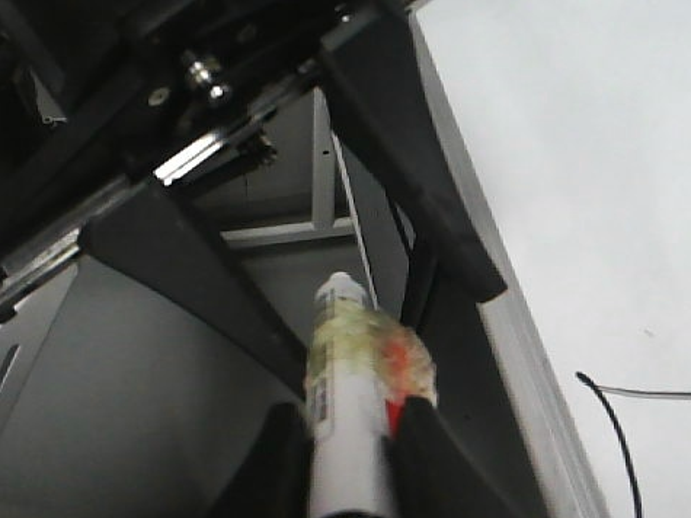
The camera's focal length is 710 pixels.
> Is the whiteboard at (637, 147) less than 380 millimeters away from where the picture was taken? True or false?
true
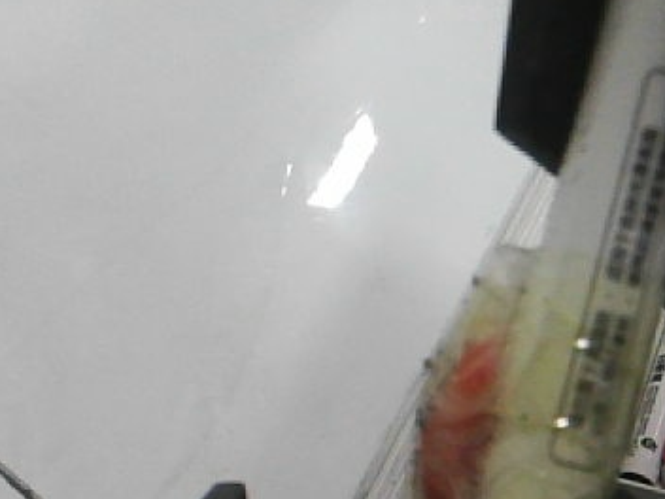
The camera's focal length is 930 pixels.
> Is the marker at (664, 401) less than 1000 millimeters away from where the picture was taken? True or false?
true
